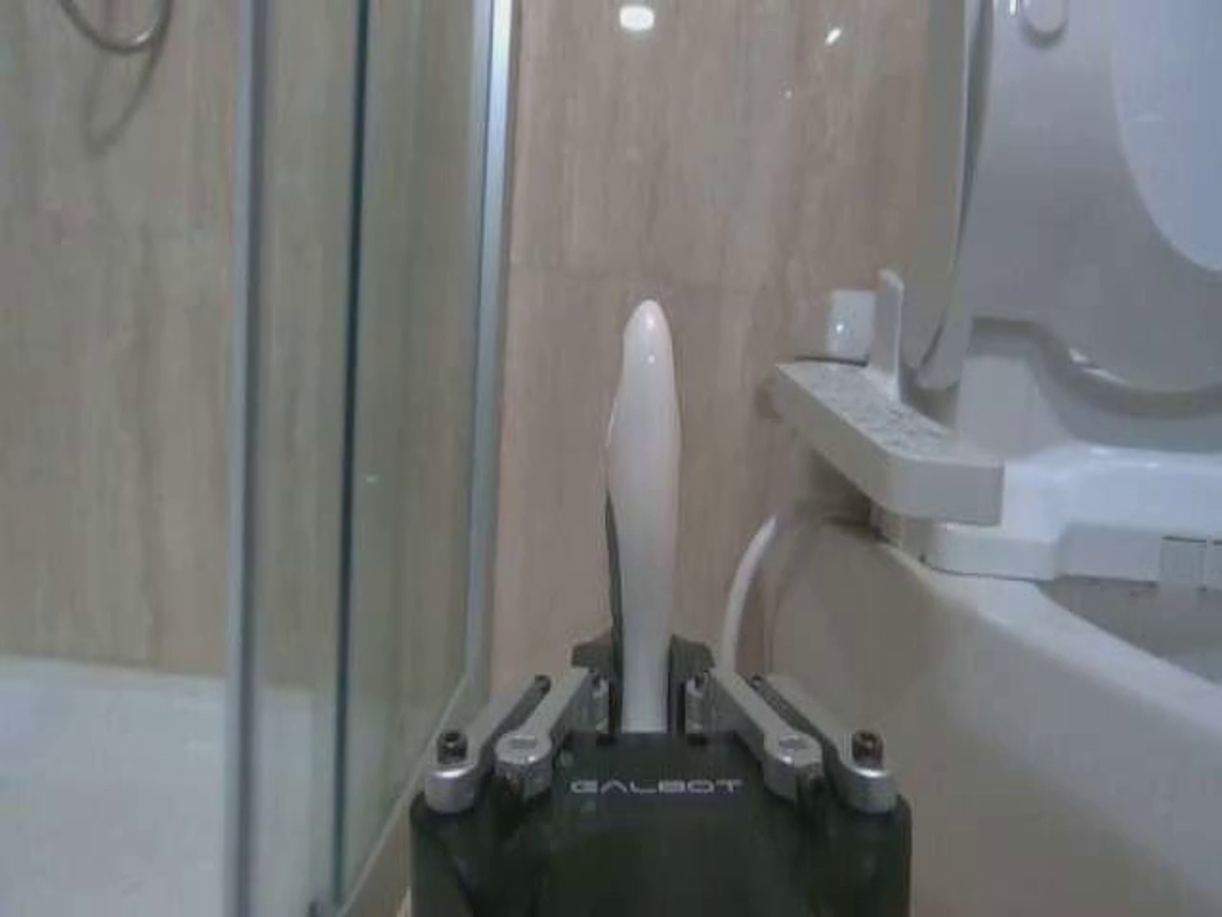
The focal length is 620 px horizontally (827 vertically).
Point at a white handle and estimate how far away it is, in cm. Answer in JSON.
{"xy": [646, 507], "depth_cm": 17.4}
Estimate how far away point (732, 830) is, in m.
0.116
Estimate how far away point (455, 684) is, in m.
0.806
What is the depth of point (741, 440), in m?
0.833
